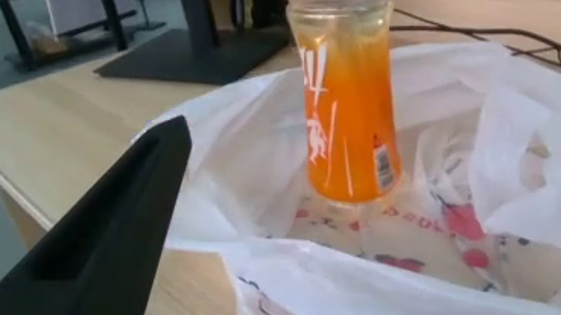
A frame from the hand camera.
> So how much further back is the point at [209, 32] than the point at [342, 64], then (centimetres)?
42.3 cm
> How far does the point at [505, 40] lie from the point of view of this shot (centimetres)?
56.8 cm
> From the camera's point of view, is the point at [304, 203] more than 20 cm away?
Yes
